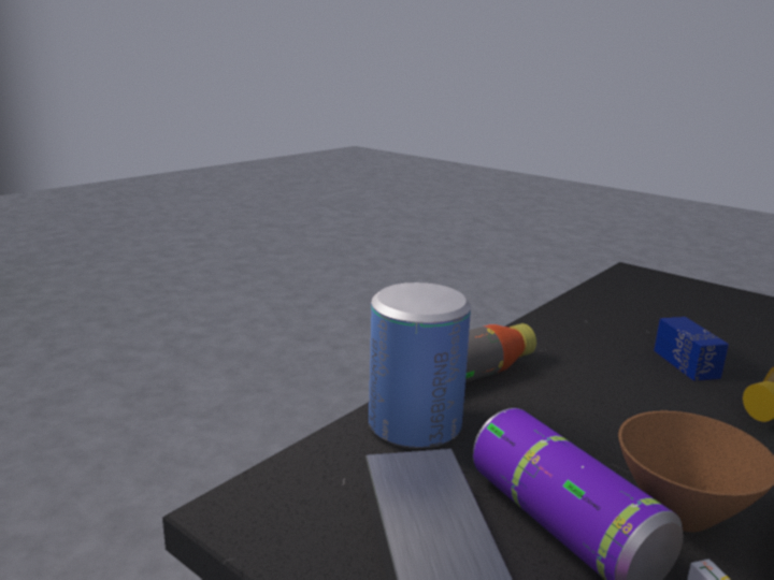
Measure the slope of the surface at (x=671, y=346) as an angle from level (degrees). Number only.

90

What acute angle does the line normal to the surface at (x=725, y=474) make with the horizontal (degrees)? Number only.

32

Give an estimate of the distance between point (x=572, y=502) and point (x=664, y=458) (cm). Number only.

11.7

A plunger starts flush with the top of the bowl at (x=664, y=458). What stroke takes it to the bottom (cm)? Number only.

4.8

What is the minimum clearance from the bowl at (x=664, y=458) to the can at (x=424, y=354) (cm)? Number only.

11.6

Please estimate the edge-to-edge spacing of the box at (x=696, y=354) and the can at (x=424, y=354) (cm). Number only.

24.1

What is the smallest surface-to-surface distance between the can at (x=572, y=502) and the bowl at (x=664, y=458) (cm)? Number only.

1.1

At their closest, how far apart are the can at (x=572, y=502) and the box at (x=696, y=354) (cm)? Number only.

22.8

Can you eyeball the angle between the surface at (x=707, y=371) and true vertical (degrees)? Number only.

0

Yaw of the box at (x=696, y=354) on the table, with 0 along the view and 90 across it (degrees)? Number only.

13

